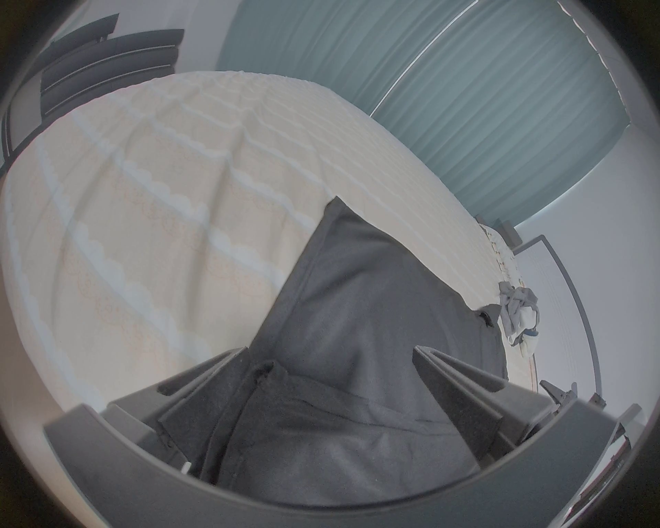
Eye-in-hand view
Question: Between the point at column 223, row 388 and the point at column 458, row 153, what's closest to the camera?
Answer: the point at column 223, row 388

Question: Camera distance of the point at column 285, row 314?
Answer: 130mm

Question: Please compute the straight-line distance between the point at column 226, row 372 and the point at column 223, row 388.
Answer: 8mm

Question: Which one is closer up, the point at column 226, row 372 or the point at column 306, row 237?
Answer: the point at column 226, row 372

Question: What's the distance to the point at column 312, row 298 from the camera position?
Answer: 146mm

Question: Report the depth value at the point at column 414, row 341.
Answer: 182mm

